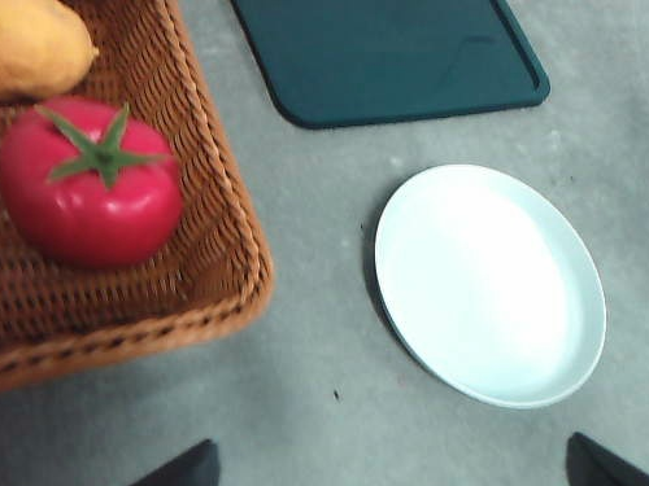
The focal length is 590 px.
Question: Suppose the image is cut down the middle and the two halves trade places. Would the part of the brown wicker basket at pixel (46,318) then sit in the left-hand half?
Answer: no

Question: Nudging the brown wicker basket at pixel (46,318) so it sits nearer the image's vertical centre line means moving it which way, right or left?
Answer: right

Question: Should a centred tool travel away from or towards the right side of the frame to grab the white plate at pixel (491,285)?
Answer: towards

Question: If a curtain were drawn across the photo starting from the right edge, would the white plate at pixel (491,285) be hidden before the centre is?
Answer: yes

